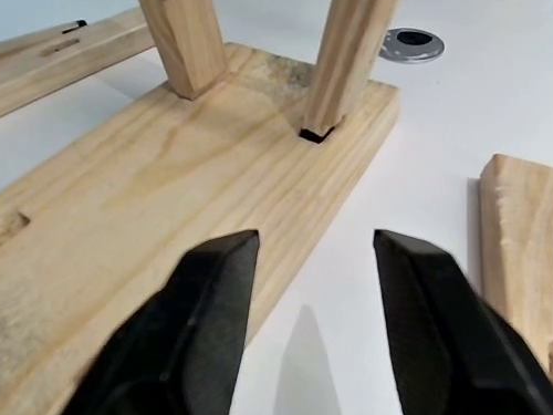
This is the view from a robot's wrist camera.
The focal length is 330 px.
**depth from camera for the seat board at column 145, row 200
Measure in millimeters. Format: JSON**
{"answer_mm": 161}

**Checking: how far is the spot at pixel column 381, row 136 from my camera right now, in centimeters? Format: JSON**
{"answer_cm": 20}

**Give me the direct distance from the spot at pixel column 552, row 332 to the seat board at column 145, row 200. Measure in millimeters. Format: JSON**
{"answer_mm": 170}

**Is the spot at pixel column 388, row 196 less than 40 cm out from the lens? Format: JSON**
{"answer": true}

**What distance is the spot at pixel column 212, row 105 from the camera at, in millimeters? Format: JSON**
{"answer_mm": 207}

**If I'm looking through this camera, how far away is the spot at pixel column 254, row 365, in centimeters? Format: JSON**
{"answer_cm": 13}

